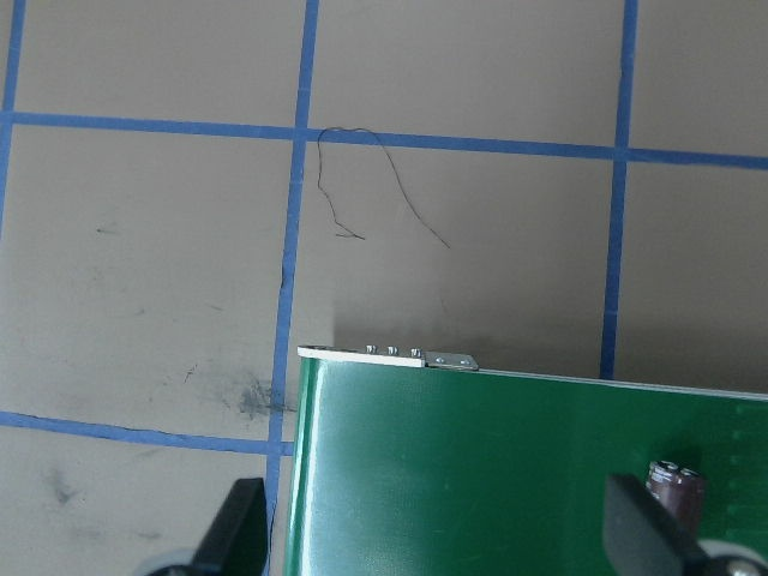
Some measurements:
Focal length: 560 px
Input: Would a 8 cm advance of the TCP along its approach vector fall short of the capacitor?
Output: yes
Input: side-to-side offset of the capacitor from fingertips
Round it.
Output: 16 cm right
